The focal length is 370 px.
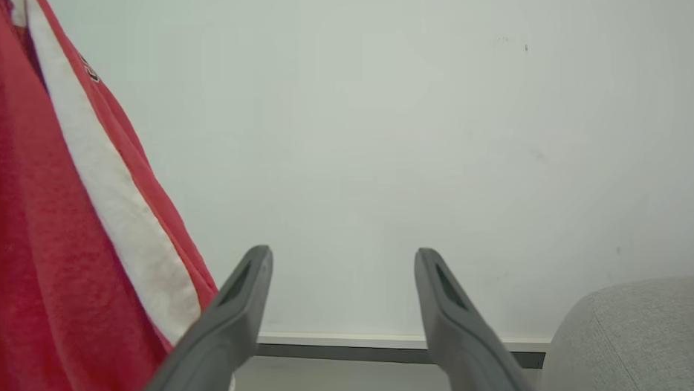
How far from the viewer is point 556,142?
0.569 meters

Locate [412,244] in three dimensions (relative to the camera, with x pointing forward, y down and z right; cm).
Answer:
(67.9, 9.2, 12.1)

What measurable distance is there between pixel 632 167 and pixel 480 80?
271 millimetres

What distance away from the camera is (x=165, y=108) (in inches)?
28.26

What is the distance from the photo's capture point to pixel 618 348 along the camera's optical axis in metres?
0.317

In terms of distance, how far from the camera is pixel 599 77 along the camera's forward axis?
53.0 cm

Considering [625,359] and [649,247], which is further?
[649,247]

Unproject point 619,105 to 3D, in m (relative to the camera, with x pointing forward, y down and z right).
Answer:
(0.535, -0.133, 0.398)

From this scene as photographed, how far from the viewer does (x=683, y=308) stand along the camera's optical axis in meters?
0.320

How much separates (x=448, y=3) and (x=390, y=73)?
0.126 metres

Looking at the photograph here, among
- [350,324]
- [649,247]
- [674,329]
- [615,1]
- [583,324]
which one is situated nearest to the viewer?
[674,329]

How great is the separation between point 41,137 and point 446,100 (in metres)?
0.534

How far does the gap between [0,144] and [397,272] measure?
626 mm

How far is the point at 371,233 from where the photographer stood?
693 millimetres

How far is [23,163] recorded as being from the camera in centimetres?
16.6

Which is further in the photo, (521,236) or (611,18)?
(521,236)

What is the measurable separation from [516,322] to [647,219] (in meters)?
0.282

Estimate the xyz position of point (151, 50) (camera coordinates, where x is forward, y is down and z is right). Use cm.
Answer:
(68.9, -26.7, -36.1)

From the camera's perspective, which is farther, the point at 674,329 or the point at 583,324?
the point at 583,324

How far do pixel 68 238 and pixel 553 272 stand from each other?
695mm

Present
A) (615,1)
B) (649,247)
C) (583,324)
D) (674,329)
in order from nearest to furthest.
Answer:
(674,329) < (583,324) < (615,1) < (649,247)

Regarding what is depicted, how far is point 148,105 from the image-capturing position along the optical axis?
72.5 cm

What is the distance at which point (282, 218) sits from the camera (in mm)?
727
